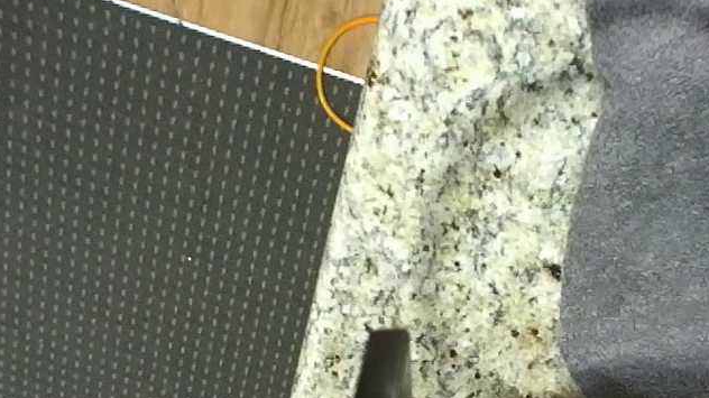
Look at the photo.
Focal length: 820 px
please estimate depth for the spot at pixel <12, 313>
1.78 meters
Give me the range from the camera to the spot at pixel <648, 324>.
0.44 meters
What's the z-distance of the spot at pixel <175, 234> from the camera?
1.62 meters
